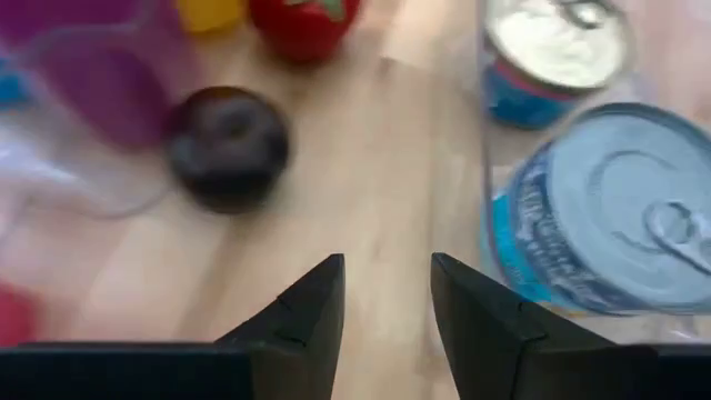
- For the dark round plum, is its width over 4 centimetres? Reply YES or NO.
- YES
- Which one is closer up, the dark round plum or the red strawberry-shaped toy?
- the dark round plum
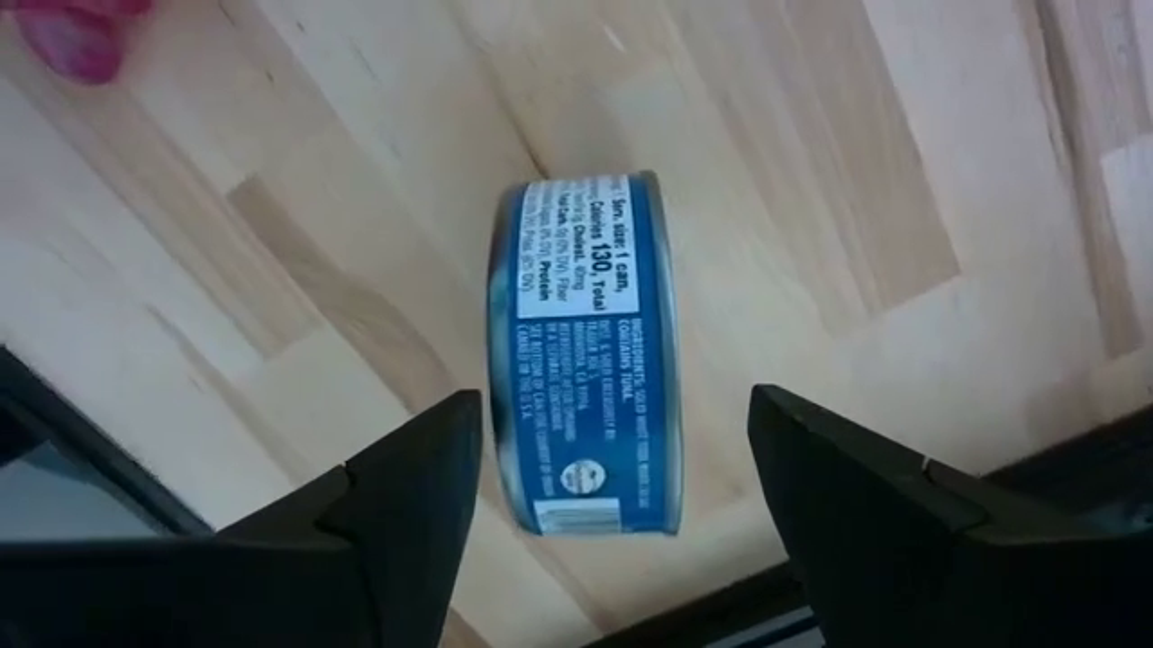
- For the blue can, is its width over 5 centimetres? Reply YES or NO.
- NO
